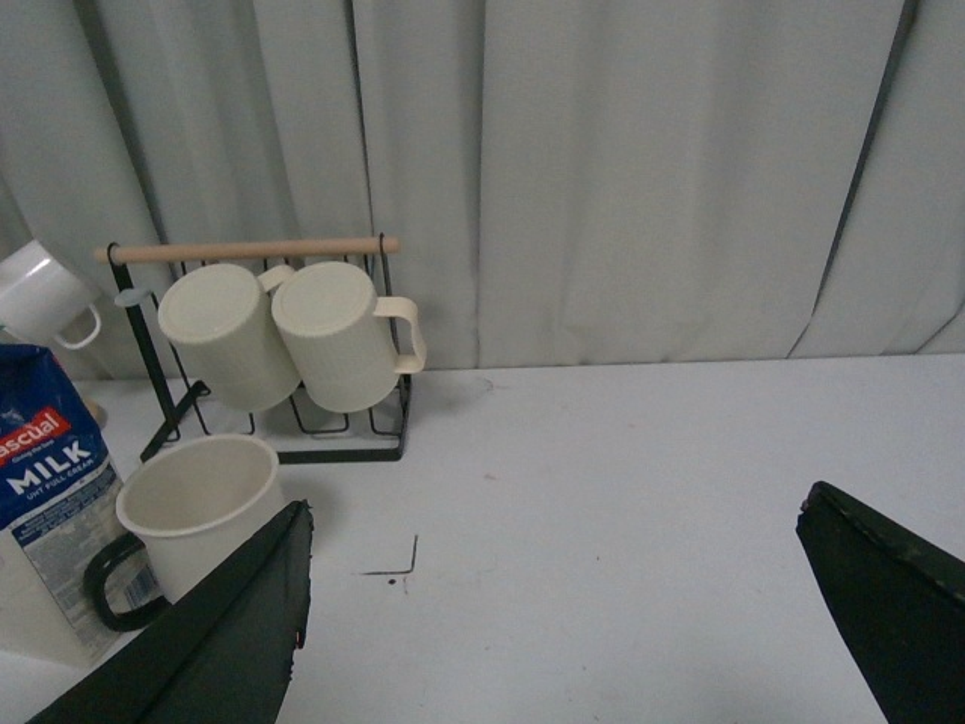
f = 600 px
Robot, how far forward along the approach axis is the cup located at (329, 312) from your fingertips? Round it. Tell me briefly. I'd say 0.32 m.
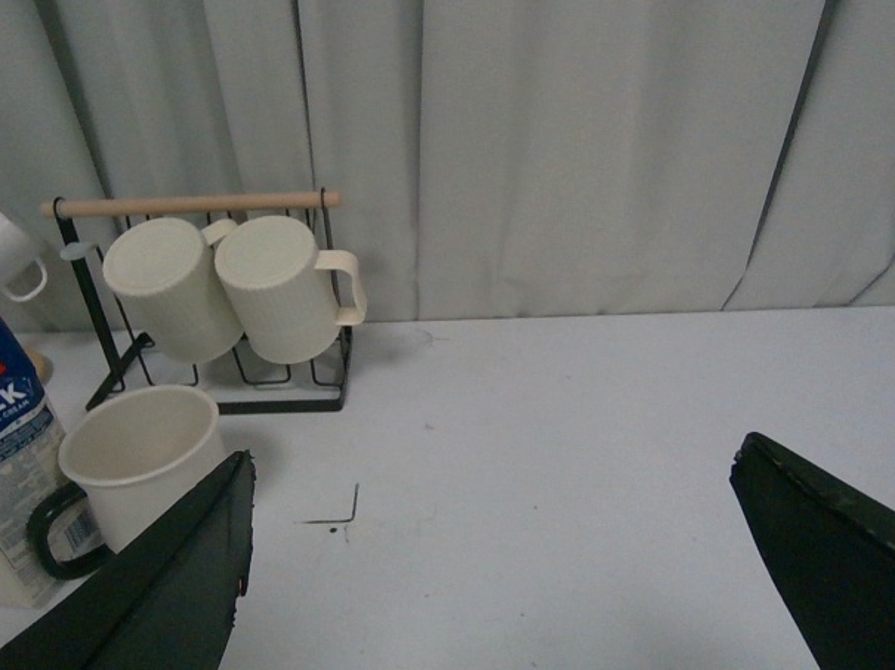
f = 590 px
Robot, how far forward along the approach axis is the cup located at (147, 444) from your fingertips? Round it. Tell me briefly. I'd say 0.24 m.
